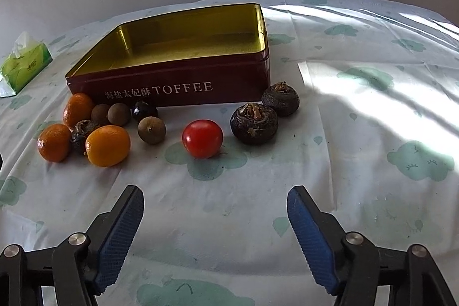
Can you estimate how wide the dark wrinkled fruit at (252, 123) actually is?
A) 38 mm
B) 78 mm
A
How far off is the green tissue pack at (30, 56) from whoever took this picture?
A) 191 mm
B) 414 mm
B
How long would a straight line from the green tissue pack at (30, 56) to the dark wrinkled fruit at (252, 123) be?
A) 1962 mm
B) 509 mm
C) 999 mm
B
